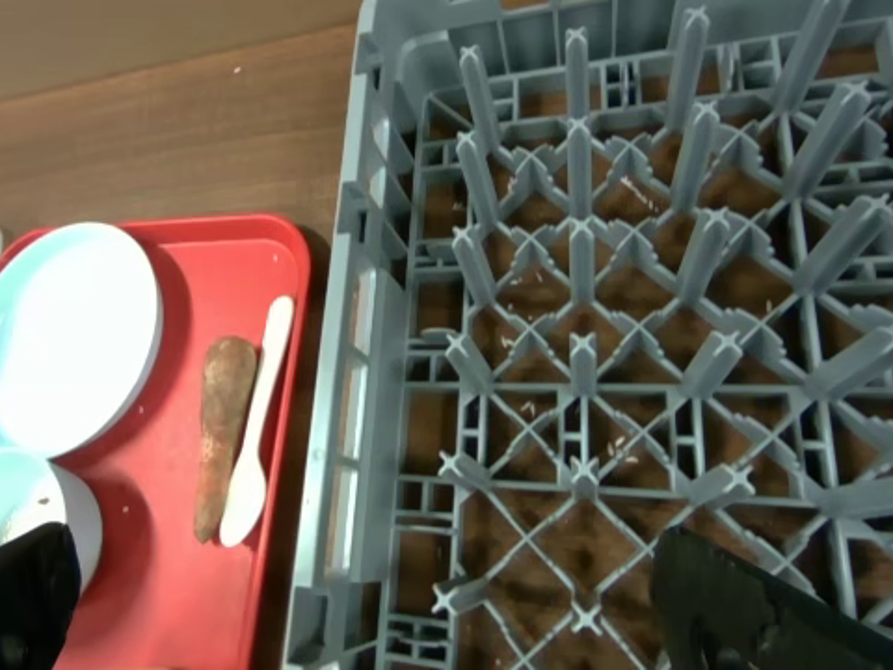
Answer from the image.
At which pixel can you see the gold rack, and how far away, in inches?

This image doesn't seem to have a gold rack in it.

